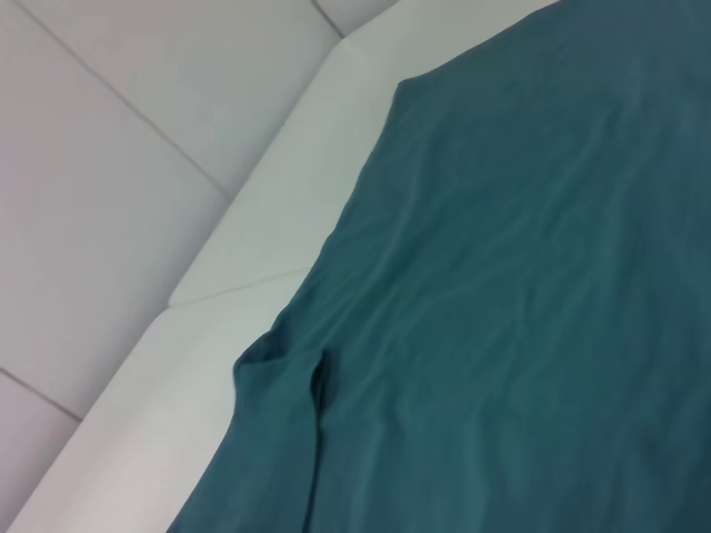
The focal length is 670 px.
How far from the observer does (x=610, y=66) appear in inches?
19.58

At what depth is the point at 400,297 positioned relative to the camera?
1.596ft

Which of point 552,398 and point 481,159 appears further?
point 481,159

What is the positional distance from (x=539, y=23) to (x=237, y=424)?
0.447 meters

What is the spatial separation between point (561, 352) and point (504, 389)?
0.115 ft

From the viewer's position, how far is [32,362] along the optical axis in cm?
84.0

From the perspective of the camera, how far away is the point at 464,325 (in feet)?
1.356

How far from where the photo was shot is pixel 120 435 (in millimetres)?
709

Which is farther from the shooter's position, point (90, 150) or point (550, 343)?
point (90, 150)

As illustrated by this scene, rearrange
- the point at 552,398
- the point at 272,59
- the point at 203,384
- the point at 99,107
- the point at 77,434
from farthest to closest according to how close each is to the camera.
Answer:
the point at 272,59
the point at 99,107
the point at 77,434
the point at 203,384
the point at 552,398

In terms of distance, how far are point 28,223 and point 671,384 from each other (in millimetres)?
785

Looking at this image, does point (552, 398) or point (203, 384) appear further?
point (203, 384)

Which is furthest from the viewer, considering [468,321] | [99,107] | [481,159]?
[99,107]

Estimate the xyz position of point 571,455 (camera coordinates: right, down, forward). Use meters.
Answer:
(0.092, 0.082, 0.298)

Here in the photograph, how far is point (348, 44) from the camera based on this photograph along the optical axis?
1132 millimetres

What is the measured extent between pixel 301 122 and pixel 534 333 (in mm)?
722

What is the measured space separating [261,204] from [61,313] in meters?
0.288

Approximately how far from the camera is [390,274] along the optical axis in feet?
1.695

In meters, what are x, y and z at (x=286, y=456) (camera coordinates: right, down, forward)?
(-0.049, 0.123, 0.443)

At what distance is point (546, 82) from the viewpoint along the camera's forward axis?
549 mm

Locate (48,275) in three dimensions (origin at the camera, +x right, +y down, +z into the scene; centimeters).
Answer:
(-39.5, 0.8, 85.7)

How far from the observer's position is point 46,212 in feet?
2.817

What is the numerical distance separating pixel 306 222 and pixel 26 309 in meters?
0.381
